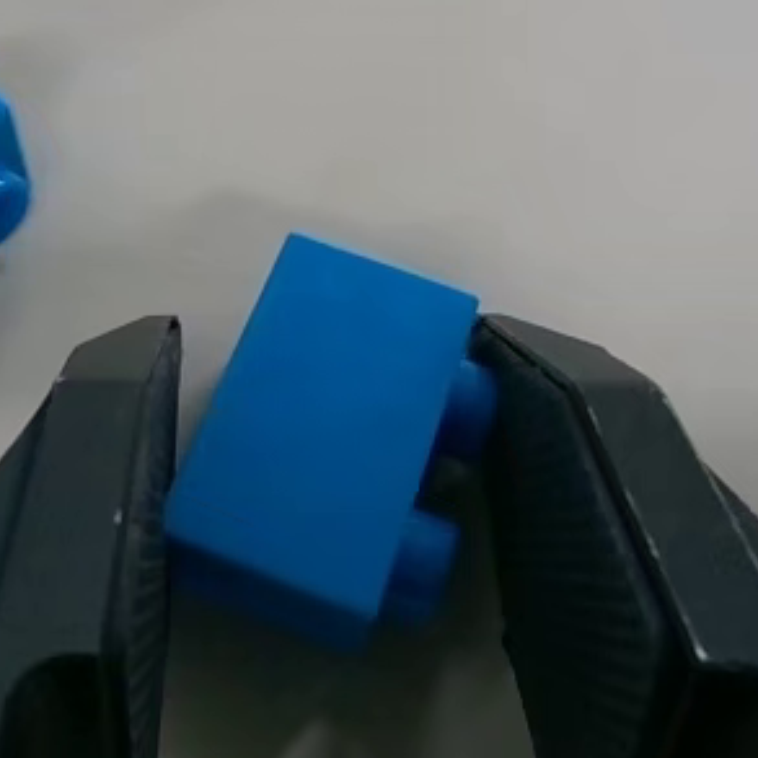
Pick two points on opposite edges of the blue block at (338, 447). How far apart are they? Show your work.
True span ≈ 3.5 cm
Opposite edges: (277, 624), (400, 270)
Span in the image = √((400 - 277)² + (624 - 270)²) = 375 px
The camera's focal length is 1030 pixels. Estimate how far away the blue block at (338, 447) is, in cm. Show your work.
Distance from the camera = focal length × true span / span in the image = 1030 × 3.5 / 375 = 9.6 cm
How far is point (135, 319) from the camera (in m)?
0.104
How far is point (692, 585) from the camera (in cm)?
6.3
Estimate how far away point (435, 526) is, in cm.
8.7
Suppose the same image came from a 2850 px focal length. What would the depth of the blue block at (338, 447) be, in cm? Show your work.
Distance from the camera = focal length × true span / span in the image = 2850 × 3.5 / 375 = 26.6 cm
